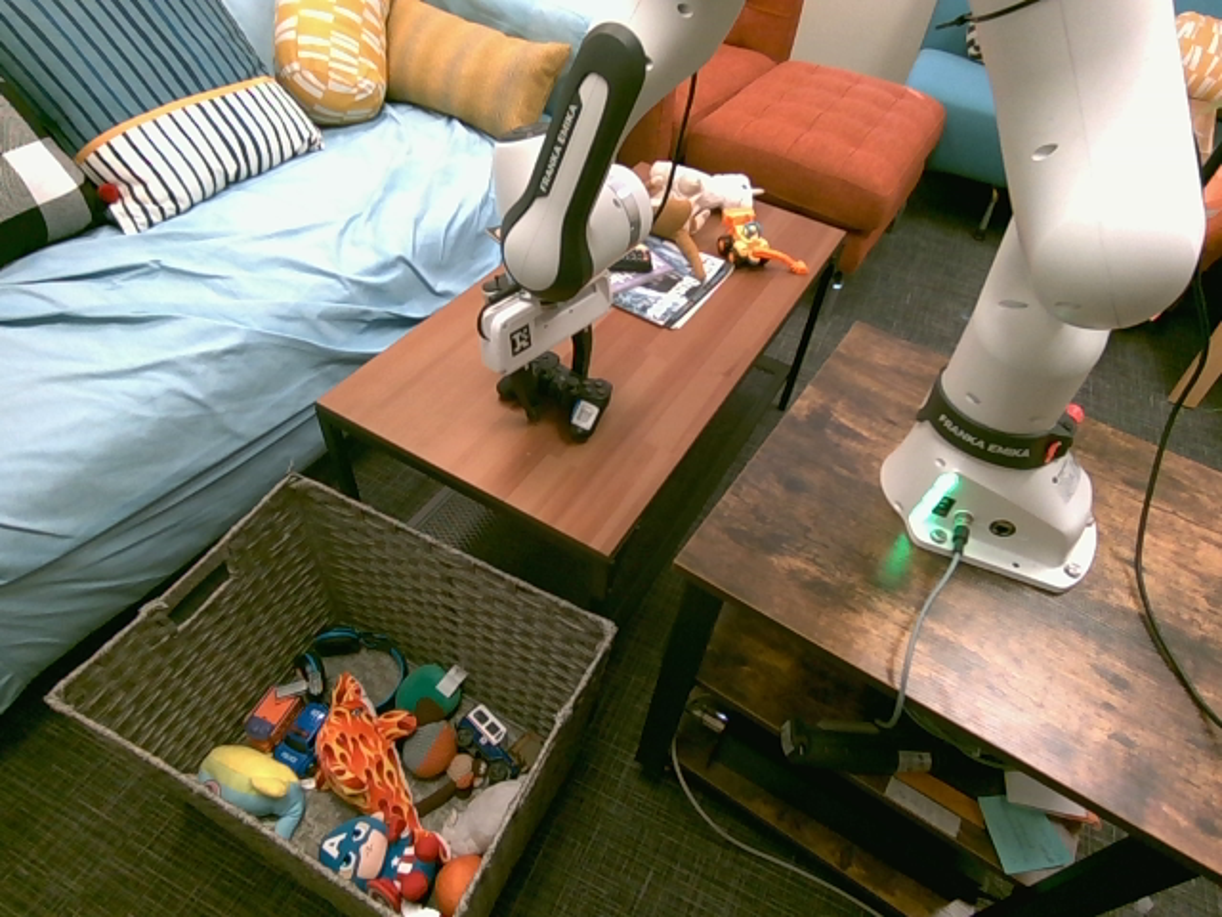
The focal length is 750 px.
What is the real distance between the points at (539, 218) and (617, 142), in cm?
10.5
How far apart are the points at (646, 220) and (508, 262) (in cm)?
16.8
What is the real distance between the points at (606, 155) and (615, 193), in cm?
10.7
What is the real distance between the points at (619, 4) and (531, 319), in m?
0.360
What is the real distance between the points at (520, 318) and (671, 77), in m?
0.326
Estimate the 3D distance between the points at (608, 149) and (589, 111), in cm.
3.4
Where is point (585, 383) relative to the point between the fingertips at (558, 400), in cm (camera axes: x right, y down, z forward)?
3.5, -2.4, 1.0
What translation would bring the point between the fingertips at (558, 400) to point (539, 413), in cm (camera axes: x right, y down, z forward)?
-2.2, 2.0, -3.8
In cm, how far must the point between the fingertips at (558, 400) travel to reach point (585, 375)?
4.9
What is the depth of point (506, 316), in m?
0.847
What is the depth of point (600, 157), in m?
0.643
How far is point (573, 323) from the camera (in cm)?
93.7
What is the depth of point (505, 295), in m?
0.850
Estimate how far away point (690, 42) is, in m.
0.606
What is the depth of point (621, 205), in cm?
74.7
